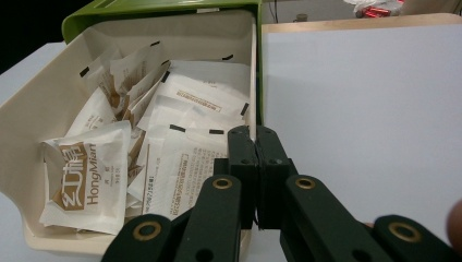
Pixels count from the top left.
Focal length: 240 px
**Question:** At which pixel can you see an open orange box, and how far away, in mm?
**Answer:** Not visible.

